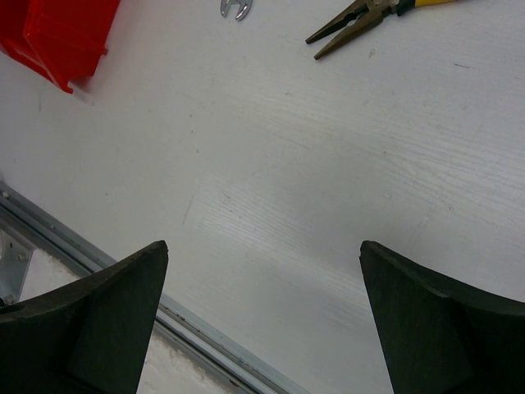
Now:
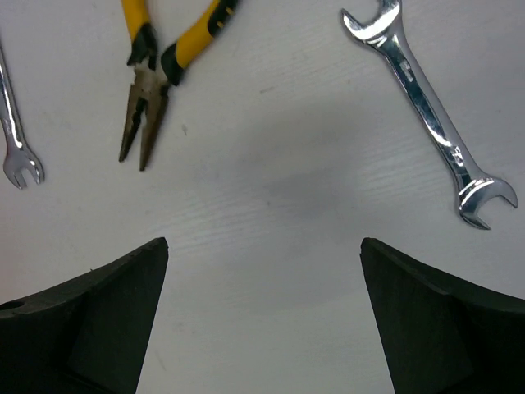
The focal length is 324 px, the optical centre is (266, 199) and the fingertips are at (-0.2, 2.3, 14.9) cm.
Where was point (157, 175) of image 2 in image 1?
[322, 71]
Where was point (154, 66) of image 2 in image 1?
out of view
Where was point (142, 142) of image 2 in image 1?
[335, 38]
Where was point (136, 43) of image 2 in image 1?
out of view
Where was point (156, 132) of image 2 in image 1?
[351, 38]
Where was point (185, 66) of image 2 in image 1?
[419, 5]
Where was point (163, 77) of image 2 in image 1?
[395, 1]
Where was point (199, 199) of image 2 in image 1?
[333, 111]
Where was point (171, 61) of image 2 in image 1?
out of view
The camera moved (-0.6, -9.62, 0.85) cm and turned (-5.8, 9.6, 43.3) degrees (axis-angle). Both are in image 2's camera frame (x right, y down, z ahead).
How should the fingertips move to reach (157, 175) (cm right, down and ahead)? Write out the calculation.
Match in image 1: (322, 71)
Lens distortion: small
With the camera's turn undone = (322, 71) rotated by (5.8, -9.6, -43.3) degrees = (153, 49)
Shift in y = 49 - 175 = -126 px
Pixels from centre = 49 - 199 = -150 px
Depth = (focal length * move down - pixels from centre * move ahead) / shift = (324 * (-9.62) - (-150) * 0.85) / (-126) = (-3116.88 - (-127.5)) / (-126) = -2989.38 / (-126) = 23.7 cm
Right of the camera = (x - centre x) * depth / focal length = (157 - 266) * 23.7 / 324 = -8.0 cm
Down from the camera = (y - centre y) * depth / focal length = (175 - 199) * 23.7 / 324 = -1.8 cm
Offset = (right, down, depth) - fingertips = (-8.0, -1.8, 23.7) - (-0.2, 2.3, 14.9) = (-7.8, -4.1, 8.8) cm
Between the fingers? no
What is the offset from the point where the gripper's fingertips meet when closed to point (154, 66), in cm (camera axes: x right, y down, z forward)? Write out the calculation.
Match in image 1: out of view, so can't triangulate
Depth by eye: about 20.4 cm
Right of the camera = (x - centre x) * depth / focal length = (154 - 266) * 20.4 / 324 = -7.1 cm
Down from the camera = (y - centre y) * depth / focal length = (66 - 199) * 20.4 / 324 = -8.4 cm
Offset = (right, down, depth) - fingertips = (-7.1, -8.4, 20.4) - (-0.2, 2.3, 14.9) = (-6.9, -10.7, 5.5) cm
Between the fingers? no
